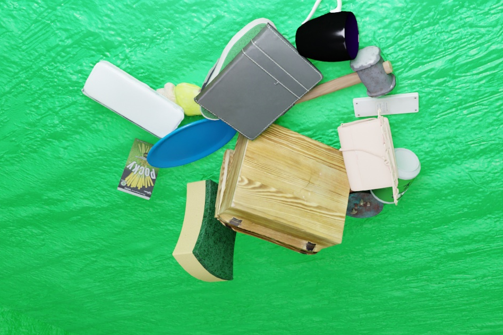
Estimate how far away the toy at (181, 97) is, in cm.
107.8
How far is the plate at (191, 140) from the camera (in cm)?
113.1
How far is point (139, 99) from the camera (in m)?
1.036
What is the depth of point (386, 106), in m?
1.044
